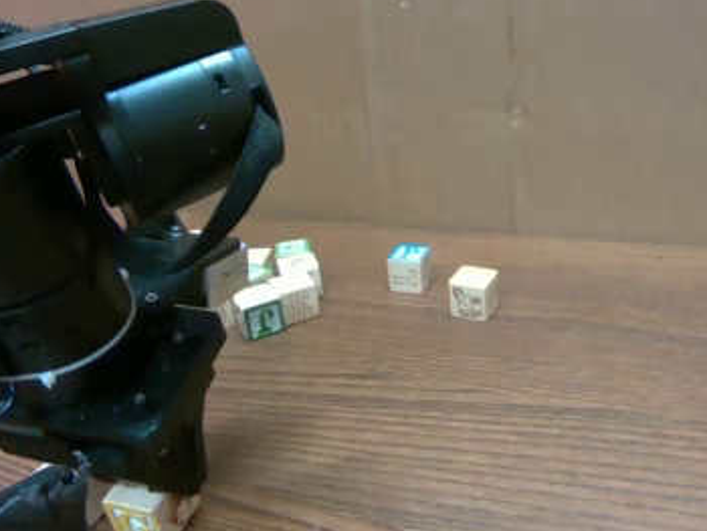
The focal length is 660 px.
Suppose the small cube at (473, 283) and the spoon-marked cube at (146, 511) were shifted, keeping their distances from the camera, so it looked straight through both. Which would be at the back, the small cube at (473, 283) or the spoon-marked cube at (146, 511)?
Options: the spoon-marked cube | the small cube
the small cube
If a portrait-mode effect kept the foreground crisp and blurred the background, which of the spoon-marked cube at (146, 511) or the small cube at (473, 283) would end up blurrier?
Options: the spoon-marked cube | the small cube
the small cube
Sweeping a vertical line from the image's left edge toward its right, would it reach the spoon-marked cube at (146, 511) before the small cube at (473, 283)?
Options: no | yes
yes
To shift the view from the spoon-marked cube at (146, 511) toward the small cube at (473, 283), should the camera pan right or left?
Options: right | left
right
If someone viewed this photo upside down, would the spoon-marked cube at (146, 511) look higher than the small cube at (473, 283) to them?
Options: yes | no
yes
